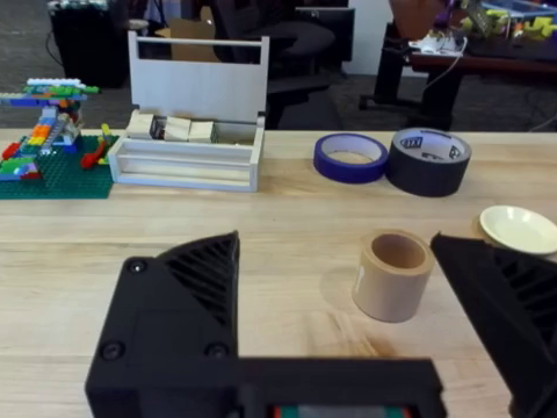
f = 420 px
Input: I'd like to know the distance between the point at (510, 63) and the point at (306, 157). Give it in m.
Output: Estimated: 1.060 m.
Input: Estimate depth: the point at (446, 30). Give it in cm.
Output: About 148.2 cm from the camera.
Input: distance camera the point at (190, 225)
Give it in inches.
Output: Estimated at 18.2 in.
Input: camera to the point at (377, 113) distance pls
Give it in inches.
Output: 111.5 in or so.
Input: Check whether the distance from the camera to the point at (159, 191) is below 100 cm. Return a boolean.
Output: True
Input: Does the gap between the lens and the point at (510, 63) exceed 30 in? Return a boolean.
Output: True
